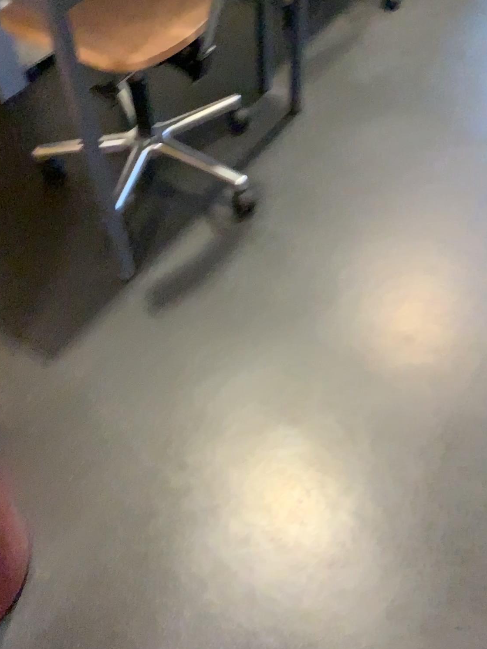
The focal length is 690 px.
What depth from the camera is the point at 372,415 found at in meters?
1.40

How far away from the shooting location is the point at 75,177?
6.21 feet

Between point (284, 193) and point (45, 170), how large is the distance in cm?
67

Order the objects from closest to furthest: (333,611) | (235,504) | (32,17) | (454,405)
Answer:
(333,611)
(235,504)
(454,405)
(32,17)

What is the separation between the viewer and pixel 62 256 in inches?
67.4

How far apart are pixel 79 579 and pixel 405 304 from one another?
0.88m

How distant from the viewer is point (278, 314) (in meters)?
1.56

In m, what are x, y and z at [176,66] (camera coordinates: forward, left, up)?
(2.06, 0.20, 0.78)

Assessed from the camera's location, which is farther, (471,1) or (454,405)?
(471,1)

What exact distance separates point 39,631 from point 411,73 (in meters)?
1.80

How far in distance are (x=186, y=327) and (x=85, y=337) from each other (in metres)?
0.23

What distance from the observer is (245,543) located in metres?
1.26

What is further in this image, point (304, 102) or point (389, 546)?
point (304, 102)

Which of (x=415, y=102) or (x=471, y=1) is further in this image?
(x=471, y=1)

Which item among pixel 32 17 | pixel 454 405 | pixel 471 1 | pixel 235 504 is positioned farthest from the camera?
pixel 471 1

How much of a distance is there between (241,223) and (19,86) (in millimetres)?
900

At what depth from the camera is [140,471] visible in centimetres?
135

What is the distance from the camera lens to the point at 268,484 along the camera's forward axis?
1.32 meters

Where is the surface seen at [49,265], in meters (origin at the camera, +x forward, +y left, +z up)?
(1.69, 0.47, 0.14)

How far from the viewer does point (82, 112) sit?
204 cm

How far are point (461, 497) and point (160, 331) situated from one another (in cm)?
71

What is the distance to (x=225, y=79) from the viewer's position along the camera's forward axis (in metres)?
2.12

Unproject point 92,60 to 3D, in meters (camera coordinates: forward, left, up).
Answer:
(1.38, 0.31, 0.54)
